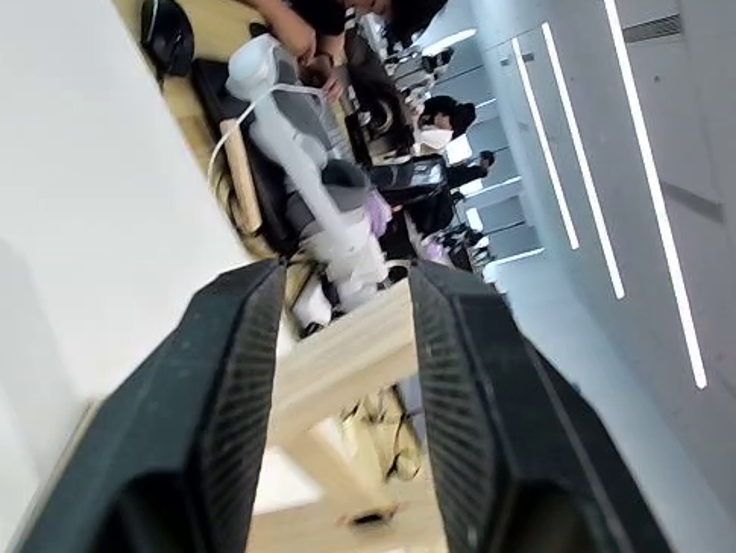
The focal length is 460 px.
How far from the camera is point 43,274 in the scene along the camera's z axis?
26.7 centimetres

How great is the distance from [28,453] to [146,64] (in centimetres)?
37.7

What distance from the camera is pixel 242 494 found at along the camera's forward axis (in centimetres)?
6.9

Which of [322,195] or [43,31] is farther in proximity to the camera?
[322,195]

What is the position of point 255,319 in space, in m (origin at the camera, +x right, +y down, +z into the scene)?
(-0.019, 0.007, 0.075)

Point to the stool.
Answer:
(349,359)

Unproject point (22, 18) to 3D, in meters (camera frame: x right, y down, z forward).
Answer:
(-0.241, -0.179, 0.303)

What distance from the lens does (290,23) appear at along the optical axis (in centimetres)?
91.9

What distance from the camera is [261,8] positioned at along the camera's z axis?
0.867 metres

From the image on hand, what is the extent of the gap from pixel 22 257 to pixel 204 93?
33.8 centimetres

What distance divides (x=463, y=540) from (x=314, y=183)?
1.692ft

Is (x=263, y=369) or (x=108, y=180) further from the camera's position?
(x=108, y=180)

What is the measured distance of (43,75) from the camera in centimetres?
30.7

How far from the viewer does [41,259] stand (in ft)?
0.879

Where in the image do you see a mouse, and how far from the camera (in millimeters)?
(167, 18), 466 millimeters

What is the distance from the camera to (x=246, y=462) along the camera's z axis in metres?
0.070

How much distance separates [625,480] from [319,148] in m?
0.658

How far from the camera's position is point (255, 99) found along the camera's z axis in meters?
0.510

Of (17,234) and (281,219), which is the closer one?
(17,234)
